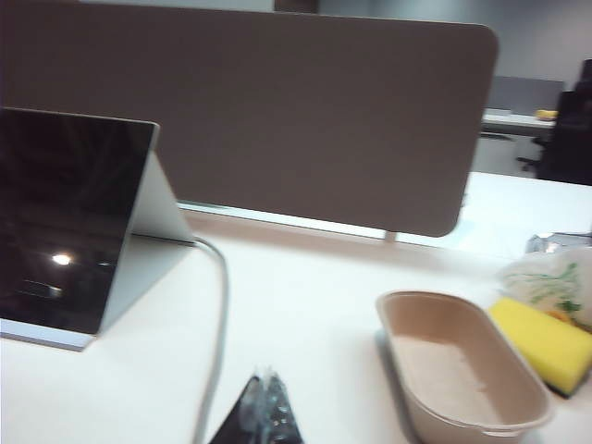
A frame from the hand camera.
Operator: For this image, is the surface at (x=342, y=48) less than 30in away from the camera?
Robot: Yes
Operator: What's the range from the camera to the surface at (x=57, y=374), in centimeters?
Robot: ~36.5cm
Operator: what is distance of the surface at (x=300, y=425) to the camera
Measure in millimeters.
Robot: ~330mm
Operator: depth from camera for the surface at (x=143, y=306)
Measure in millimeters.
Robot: ~475mm
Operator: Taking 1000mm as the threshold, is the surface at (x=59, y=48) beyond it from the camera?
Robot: No
